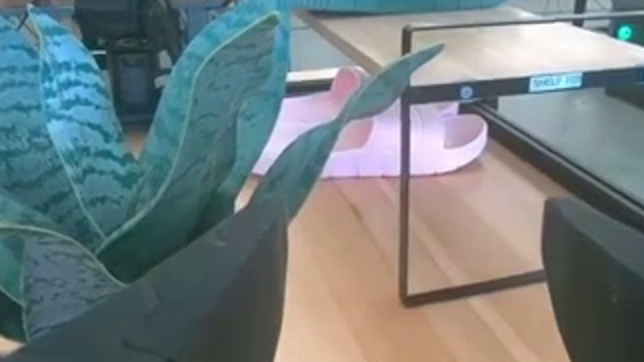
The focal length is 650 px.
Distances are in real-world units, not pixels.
Measured point to point, point (187, 195) and point (423, 281) are 30.4 centimeters apart.
Measured point to point, point (205, 119) and point (569, 77) are 29.8 centimeters apart.
Measured point to point, point (159, 69) and point (215, 313) are 70.2 centimeters apart.
From the lens, point (181, 215) is about 17.0 centimeters away.
Measured from the camera, point (187, 195) is 16.7 centimeters away.
For point (569, 77) versus point (159, 69), the deeper object is point (159, 69).
